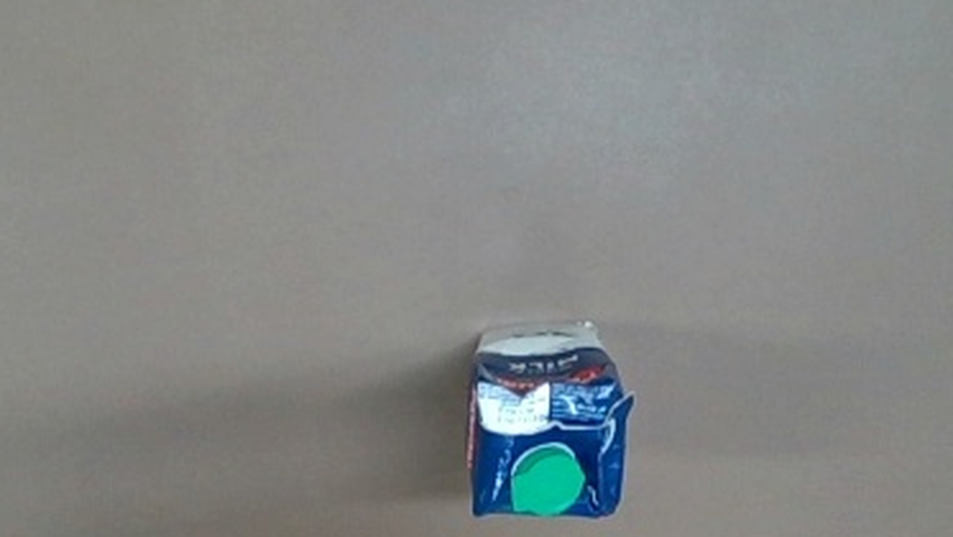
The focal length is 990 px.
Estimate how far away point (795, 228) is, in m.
0.617
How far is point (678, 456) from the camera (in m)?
0.645
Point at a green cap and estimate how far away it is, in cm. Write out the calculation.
Location: (548, 476)
Edge pixels: (548, 443), (548, 515)
Apparent size = 515 - 443 = 72 px
Real size ≈ 3.4 cm
Distance = focal length · real size / apparent size = 990 · 3.4 / 72 = 46.8 cm
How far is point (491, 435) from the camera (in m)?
0.445
